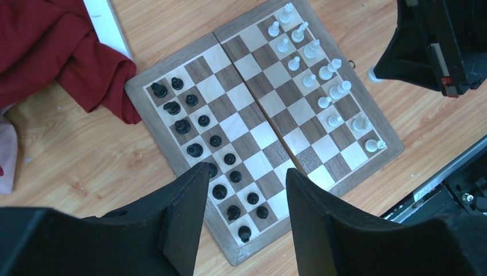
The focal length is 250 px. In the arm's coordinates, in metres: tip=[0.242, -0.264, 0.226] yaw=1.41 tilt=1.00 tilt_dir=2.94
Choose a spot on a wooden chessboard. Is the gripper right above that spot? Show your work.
Wooden chessboard: pixel (230, 66)
Spot straight below the gripper: (240, 171)
Error right in the picture ≈ -0.017 m
Error up in the picture ≈ 0.143 m
Picture right, in the arm's axes = (cos(yaw), sin(yaw)) = (cos(1.41), sin(1.41)) = (0.160, 0.987)
Picture up, in the arm's axes = (-sin(yaw), cos(yaw)) = (-0.987, 0.160)
Move = error right × picture right + error up × picture up = -0.017 × (0.160, 0.987) + 0.143 × (-0.987, 0.160) = (-0.144, 0.006) m
Target = tip + move = (0.242, -0.264) + (-0.144, 0.006) = (0.098, -0.258) m
Length of the move = √((-0.144)² + 0.006²) = 0.144 m
Lined up (within 0.02 m)? 0.144 ≥ 0.02, so no
